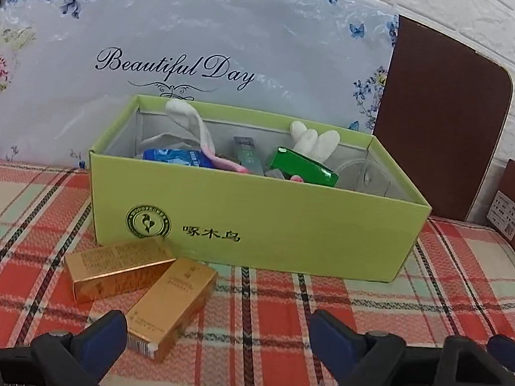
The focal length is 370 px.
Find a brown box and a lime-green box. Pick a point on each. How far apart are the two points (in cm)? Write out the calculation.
Brown box: at (130, 266), depth ≈ 26.2 cm
Lime-green box: at (210, 215), depth ≈ 28.6 cm
Offset in the image plane ≈ 6.9 cm
Depth offset = 28.6 − 26.2 = 2.4 cm
Straight-line distance = √(offset in the image plane² + depth offset²) = √(6.9² + 2.4²) = 7.3 cm
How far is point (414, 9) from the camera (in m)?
0.348
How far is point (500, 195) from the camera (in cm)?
45.2
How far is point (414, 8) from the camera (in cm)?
34.7
